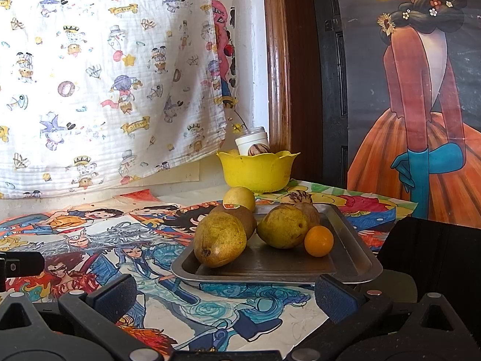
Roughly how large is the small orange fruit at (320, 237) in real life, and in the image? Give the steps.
True span ≈ 3.5 cm
Edge pixels: (310, 254), (327, 228)
Span in pixels = √((327 - 310)² + (254 - 228)²) = 31 px
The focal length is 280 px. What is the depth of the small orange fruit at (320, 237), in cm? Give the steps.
Depth = focal length × true span / span in pixels = 280 × 3.5 / 31 = 31.6 cm
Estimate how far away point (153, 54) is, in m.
0.535
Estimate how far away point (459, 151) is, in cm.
60.3
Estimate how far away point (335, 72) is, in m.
0.838
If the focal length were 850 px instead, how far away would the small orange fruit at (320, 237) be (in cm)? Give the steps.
Depth = focal length × true span / span in pixels = 850 × 3.5 / 31 = 96.0 cm
